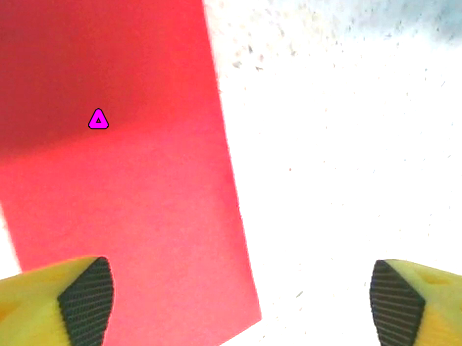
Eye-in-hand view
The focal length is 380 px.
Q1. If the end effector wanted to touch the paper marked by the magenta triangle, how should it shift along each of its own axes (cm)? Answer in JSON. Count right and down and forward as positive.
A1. {"right_cm": -5.9, "down_cm": -0.9, "forward_cm": 7.4}

